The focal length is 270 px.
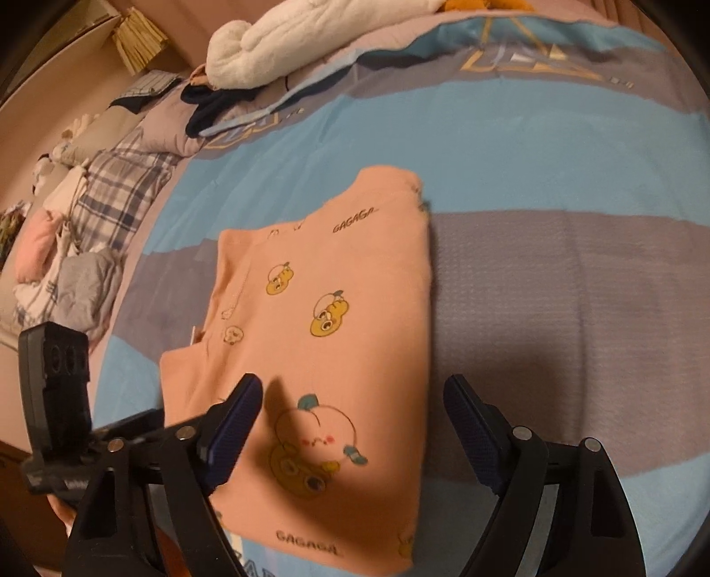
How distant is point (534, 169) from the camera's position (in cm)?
15.8

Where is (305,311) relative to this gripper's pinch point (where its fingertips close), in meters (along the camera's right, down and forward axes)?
(-0.027, -0.033, 0.011)

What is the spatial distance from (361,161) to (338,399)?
0.224 meters

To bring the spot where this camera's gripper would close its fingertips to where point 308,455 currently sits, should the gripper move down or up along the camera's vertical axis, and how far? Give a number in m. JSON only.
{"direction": "down", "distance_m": 0.029}

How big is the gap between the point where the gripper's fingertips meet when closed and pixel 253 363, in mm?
58

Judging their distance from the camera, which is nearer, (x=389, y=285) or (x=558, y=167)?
(x=389, y=285)

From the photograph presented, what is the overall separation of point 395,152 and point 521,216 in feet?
0.457

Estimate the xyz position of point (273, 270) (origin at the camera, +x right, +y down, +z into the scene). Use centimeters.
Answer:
(-5.6, -2.4, 18.4)

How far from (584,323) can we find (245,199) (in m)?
0.357

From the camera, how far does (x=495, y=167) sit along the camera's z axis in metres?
0.175

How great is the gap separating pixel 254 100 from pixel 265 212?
0.474 m

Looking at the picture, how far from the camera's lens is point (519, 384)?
0.367ft

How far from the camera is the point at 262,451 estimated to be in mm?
114

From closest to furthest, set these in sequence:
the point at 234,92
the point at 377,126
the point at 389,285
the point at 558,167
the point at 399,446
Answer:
the point at 399,446, the point at 389,285, the point at 558,167, the point at 377,126, the point at 234,92

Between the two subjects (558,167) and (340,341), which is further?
(558,167)

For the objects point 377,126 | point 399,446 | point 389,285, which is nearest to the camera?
point 399,446

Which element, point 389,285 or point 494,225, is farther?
point 494,225

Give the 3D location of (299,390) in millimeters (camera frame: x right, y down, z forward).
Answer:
(-25, 38, 117)

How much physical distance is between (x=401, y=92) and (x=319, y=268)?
0.316 meters

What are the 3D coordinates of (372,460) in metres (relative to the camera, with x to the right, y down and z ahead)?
(0.007, 0.062, 0.096)

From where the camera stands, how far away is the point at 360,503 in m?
0.092

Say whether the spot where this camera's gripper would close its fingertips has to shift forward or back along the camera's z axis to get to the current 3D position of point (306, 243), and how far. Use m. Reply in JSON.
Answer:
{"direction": "forward", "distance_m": 0.047}

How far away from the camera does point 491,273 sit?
0.143m

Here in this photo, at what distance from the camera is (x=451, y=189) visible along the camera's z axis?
0.181 metres

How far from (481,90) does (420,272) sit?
0.292 meters

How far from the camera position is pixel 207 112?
1.648 ft

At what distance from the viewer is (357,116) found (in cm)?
29.5
